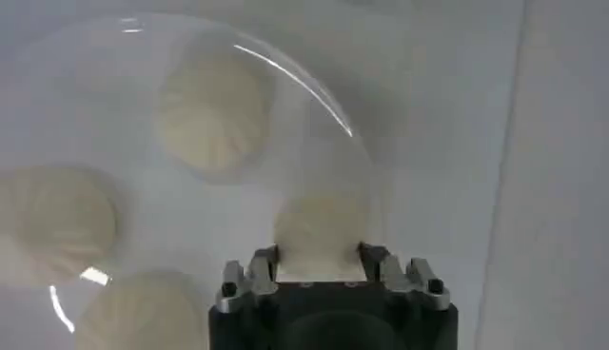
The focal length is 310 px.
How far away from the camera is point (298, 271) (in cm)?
21.5

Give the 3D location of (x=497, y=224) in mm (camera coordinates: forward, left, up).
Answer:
(311, -193, -46)

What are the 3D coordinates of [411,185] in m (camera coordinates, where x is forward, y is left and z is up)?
(0.290, -0.098, -0.006)

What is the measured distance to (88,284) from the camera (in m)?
0.221

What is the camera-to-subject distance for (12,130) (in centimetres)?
20.6

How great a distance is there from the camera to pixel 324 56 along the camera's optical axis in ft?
0.897

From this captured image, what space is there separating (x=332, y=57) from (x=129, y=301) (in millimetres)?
255

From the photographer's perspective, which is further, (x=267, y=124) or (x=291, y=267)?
(x=267, y=124)

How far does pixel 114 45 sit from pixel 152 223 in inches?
5.10

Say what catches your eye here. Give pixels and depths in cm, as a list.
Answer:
- plate [314, 87]: 25.6 cm

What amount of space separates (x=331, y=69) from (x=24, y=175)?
243mm

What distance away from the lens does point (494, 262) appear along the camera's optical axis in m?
0.309

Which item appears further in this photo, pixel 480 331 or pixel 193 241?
pixel 480 331

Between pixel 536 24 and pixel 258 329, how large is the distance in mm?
410

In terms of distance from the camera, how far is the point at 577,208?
338mm

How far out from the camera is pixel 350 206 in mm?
221

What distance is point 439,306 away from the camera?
12.0 cm

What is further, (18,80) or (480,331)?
(480,331)
